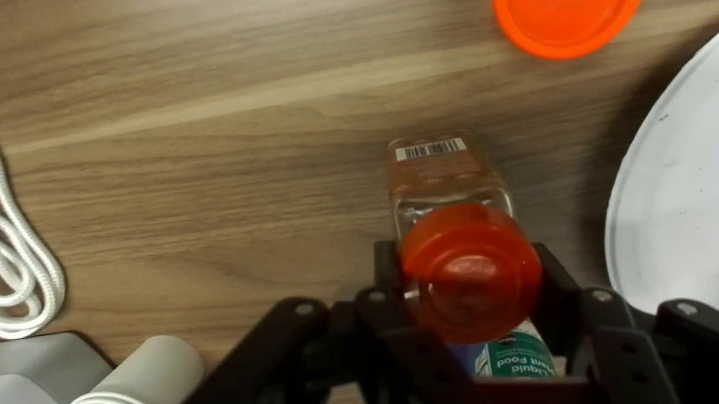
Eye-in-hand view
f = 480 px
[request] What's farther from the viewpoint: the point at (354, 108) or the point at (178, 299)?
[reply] The point at (178, 299).
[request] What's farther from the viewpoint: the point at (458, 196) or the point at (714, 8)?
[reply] The point at (714, 8).
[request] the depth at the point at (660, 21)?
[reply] 21.2 cm.
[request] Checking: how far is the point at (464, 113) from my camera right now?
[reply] 23.8 cm.
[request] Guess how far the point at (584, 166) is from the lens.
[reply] 23.9 cm.
